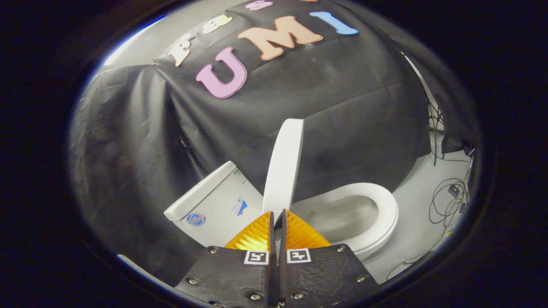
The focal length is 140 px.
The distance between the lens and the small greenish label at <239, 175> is 0.518 m.
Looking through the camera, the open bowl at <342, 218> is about 0.430 m away.
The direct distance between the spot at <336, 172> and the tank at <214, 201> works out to 0.626 m.
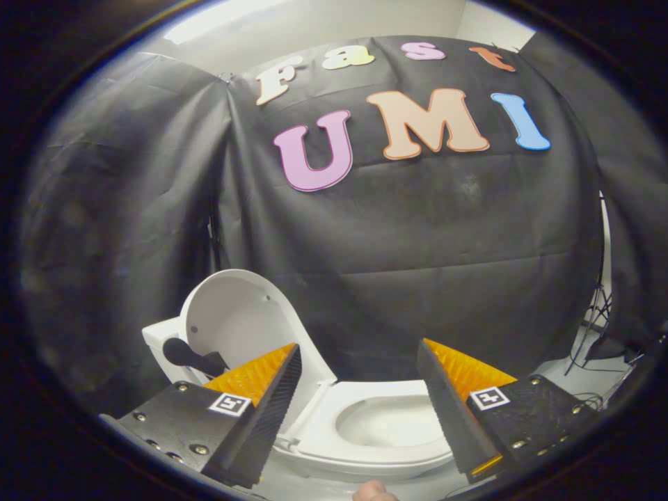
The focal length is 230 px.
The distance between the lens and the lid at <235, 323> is 0.416 m.
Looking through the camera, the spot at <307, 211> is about 0.818 m away.
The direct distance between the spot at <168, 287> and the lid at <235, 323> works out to 0.399 m.
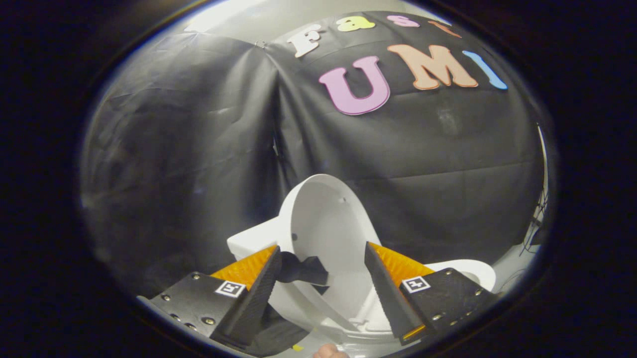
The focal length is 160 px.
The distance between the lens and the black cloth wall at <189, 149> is 0.451 m.
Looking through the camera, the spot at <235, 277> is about 0.086 m away.
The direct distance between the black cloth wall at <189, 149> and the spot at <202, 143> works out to 0.061 m.
